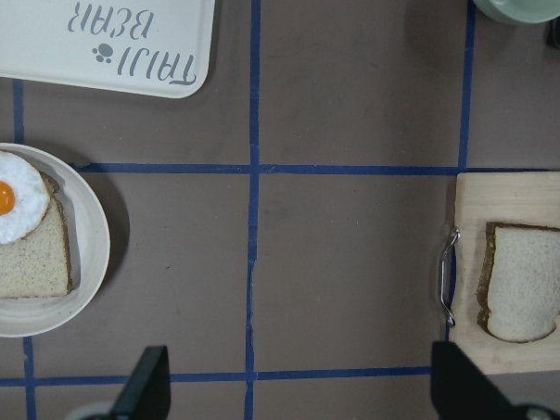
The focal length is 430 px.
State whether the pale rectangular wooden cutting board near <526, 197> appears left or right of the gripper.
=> For the pale rectangular wooden cutting board near <526, 197>, it's right.
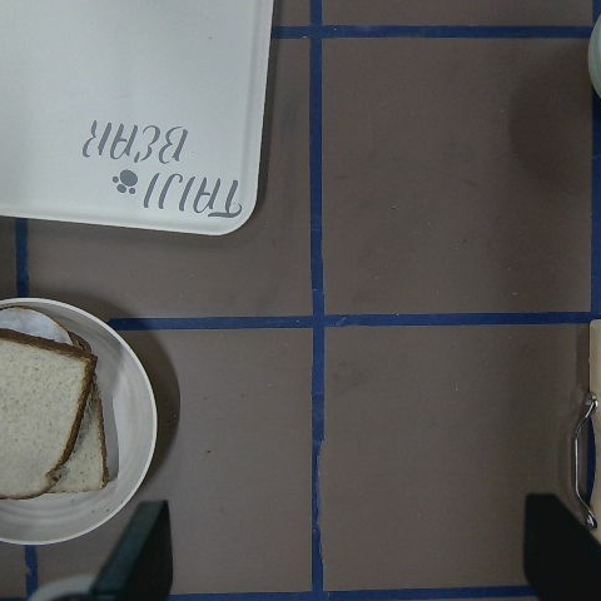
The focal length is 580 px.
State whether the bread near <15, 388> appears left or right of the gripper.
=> For the bread near <15, 388>, it's left.
